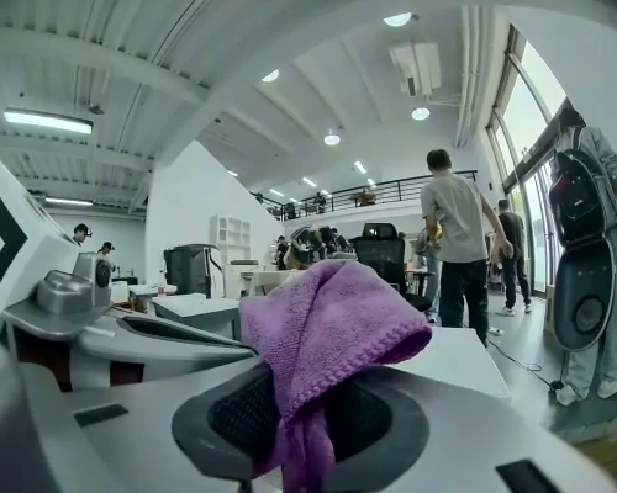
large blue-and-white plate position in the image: Large blue-and-white plate not visible.
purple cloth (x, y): (328, 316)
